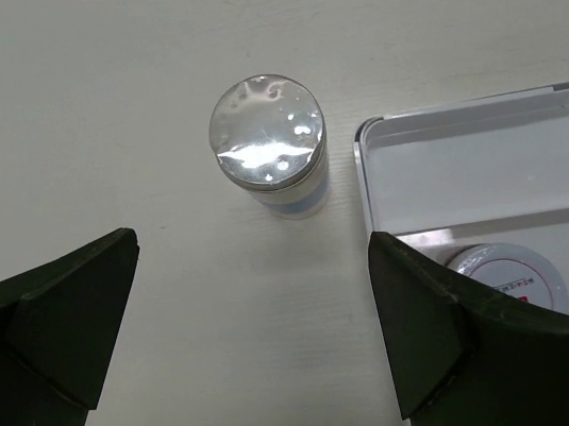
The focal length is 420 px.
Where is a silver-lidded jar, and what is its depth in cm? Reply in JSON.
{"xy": [267, 124], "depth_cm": 20.2}
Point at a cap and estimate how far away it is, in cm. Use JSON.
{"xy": [511, 268], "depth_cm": 21.5}
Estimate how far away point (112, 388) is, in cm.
34.5
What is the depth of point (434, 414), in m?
0.090
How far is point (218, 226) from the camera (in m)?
0.352
